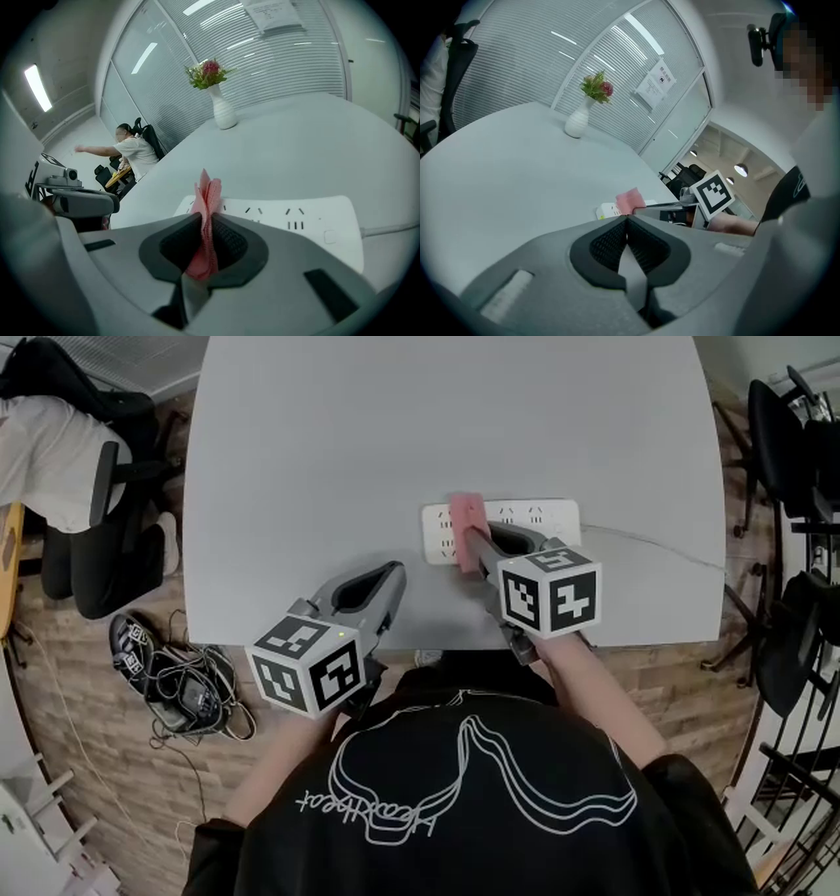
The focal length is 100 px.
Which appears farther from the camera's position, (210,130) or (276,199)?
(210,130)

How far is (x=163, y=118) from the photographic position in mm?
1169

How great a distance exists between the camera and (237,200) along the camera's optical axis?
119mm

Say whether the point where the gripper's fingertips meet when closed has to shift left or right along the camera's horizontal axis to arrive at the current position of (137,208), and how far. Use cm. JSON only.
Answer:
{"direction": "left", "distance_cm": 21.3}

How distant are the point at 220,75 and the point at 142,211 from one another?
0.55 metres

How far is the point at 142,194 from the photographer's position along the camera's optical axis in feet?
1.03

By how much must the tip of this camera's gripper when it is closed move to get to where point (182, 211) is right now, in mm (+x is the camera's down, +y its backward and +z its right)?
(17, -38, -33)

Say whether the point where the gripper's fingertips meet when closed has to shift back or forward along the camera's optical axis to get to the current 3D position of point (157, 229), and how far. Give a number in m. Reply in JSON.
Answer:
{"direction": "back", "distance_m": 0.044}

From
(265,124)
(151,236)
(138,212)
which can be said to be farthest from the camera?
(265,124)

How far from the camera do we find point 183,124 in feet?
3.65

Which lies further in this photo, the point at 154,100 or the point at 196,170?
the point at 154,100

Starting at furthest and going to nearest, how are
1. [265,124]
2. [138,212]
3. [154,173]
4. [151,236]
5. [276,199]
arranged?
[154,173], [265,124], [138,212], [276,199], [151,236]

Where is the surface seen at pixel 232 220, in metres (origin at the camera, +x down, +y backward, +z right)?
(0.052, -0.086, 0.024)

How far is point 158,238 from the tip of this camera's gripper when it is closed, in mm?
60

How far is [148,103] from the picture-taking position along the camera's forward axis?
1.09m

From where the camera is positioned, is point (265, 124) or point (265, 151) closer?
point (265, 151)

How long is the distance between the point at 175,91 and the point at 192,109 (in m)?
0.27

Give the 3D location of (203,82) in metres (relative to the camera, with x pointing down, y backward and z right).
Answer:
(-0.338, -0.331, -0.018)

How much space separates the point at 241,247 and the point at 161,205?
0.22 meters

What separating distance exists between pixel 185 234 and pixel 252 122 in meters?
0.44

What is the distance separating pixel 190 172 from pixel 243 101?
750 millimetres

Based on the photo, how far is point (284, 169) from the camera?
5.90 inches

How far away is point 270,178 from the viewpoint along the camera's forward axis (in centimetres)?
15.2

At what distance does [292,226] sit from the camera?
6.8 centimetres

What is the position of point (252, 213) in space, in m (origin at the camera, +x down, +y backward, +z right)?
(0.052, -0.097, 0.050)

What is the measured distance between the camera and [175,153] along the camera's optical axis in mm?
510

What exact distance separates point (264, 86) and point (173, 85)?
847 mm
